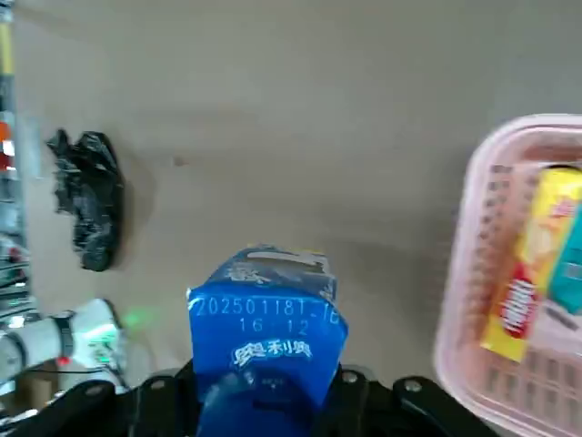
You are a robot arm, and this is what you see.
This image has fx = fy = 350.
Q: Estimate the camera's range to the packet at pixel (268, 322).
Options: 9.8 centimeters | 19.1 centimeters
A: 9.8 centimeters
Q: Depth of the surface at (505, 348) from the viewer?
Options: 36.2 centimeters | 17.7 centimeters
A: 36.2 centimeters
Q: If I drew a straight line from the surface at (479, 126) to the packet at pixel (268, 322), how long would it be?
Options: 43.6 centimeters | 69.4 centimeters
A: 43.6 centimeters
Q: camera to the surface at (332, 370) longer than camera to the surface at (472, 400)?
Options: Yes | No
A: No
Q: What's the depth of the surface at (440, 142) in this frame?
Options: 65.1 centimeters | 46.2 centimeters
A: 46.2 centimeters
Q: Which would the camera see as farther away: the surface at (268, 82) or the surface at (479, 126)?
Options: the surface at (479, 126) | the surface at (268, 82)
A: the surface at (268, 82)
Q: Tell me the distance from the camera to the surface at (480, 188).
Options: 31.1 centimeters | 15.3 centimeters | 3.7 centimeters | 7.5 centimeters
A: 31.1 centimeters
